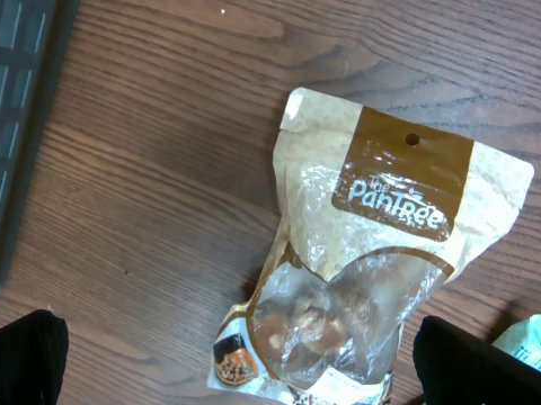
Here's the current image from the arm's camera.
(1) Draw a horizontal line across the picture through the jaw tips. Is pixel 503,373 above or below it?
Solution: below
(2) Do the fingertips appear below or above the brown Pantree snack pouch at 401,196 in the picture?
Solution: below
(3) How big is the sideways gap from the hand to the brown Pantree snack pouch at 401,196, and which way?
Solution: right: 96 mm
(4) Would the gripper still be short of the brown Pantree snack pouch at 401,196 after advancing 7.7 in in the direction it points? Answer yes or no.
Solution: no
